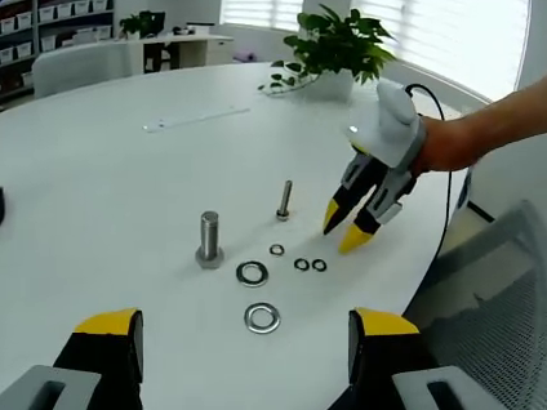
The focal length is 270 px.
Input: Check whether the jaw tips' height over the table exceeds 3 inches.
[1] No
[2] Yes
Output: 2
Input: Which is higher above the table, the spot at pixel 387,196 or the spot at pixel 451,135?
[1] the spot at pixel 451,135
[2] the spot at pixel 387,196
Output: 1
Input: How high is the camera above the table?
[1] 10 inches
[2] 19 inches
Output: 1
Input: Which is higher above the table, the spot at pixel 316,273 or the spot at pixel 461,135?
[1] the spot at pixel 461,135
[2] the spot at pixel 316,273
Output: 1
